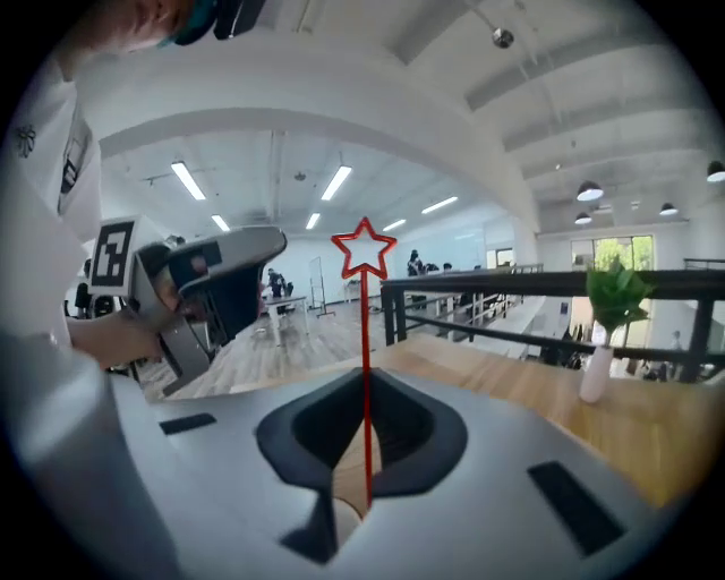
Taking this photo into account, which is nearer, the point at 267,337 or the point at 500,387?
the point at 500,387

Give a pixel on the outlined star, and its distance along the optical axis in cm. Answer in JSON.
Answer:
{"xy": [365, 250], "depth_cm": 643.0}

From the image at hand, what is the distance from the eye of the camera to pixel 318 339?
3.14 meters

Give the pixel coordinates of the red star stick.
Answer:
(365, 341)

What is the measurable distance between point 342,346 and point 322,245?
4.64 metres

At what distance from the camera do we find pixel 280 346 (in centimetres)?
286.7

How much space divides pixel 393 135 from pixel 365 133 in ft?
0.75

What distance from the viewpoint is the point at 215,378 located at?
1682 mm

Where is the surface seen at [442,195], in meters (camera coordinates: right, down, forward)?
(2.371, -2.823, 4.670)

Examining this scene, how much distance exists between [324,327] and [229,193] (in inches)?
167.31

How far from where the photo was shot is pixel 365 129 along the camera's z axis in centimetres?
98.0

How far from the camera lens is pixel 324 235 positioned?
641.0cm

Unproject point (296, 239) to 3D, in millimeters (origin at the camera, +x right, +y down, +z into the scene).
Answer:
(-2580, -1751, 5986)

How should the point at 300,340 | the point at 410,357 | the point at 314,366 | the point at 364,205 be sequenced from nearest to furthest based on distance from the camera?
the point at 410,357
the point at 314,366
the point at 300,340
the point at 364,205

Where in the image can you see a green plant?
[595, 363]

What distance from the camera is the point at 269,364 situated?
2188 millimetres

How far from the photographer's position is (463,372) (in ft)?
1.41

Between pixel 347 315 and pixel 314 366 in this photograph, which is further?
pixel 347 315

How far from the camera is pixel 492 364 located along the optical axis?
428 mm

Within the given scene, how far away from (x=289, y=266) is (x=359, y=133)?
5.62m
